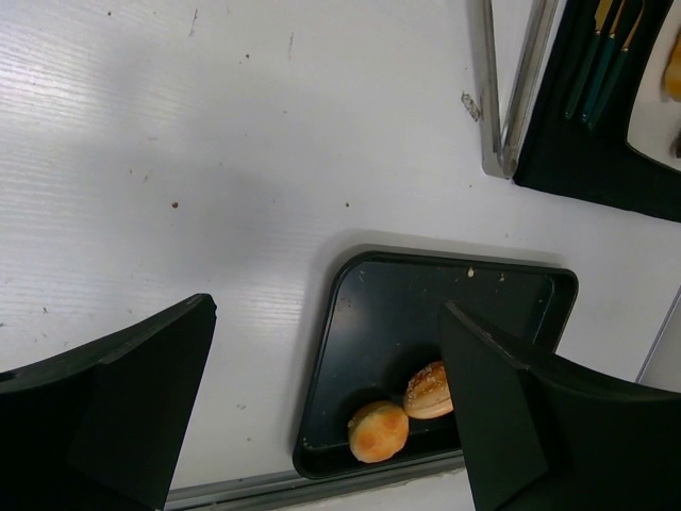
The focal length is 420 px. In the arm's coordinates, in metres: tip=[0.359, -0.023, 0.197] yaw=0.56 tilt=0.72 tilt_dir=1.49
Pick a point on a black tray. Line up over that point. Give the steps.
Black tray: pixel (379, 338)
Going straight down, the gripper lands at: (218, 210)
Gap right in the picture ≈ 0.144 m
Gap up in the picture ≈ -0.142 m
Picture right, in the arm's axes = (cos(yaw), sin(yaw)) = (cos(0.56), sin(0.56)) = (0.847, 0.531)
Picture up, in the arm's axes = (-sin(yaw), cos(yaw)) = (-0.531, 0.847)
Move = gap right × picture right + gap up × picture up = 0.144 × (0.847, 0.531) + (-0.142) × (-0.531, 0.847) = (0.197, -0.044) m
Goal = tip + move = (0.359, -0.023) + (0.197, -0.044) = (0.556, -0.067) m
Distance to move = √(0.197² + (-0.044)²) = 0.202 m
Already lined up (within 0.02 m)? 0.202 ≥ 0.02, so no
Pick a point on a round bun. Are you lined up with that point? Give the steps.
Round bun: pixel (379, 426)
Going straight down, the gripper lands at: (218, 210)
Gap right in the picture ≈ 0.131 m
Gap up in the picture ≈ -0.225 m
Picture right, in the arm's axes = (cos(yaw), sin(yaw)) = (cos(0.56), sin(0.56)) = (0.847, 0.531)
Picture up, in the arm's axes = (-sin(yaw), cos(yaw)) = (-0.531, 0.847)
Move = gap right × picture right + gap up × picture up = 0.131 × (0.847, 0.531) + (-0.225) × (-0.531, 0.847) = (0.230, -0.121) m
Goal = tip + move = (0.359, -0.023) + (0.230, -0.121) = (0.589, -0.144) m
Distance to move = √(0.230² + (-0.121)²) = 0.260 m
Lined up (within 0.02 m)? 0.260 ≥ 0.02, so no
